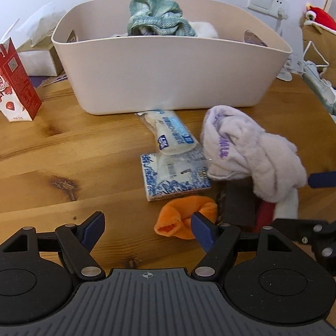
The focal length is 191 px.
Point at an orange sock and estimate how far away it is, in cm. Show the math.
Pixel: (183, 219)
Edge pixels: (183, 239), (189, 195)
Apparent size = √((189 − 183)² + (239 − 195)²) = 44 px
Physical size ≈ 4.3 cm
Depth = focal length × physical size / apparent size = 191 × 4.3 / 44 = 18.7 cm
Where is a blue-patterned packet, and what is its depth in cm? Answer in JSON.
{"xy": [174, 175], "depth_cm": 18.4}
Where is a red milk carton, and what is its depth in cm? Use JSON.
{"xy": [6, 82], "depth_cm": 17.3}
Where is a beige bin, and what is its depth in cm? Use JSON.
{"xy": [169, 75], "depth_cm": 18.7}
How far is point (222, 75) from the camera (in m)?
0.193
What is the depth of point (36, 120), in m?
0.244
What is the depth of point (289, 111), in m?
0.283
